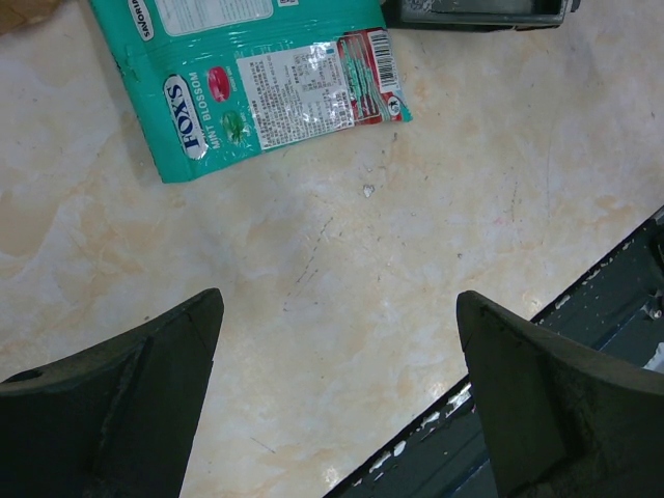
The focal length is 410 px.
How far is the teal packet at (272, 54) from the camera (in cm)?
23.5
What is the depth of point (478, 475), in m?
0.316
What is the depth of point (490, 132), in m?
0.313
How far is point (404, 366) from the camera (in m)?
0.293
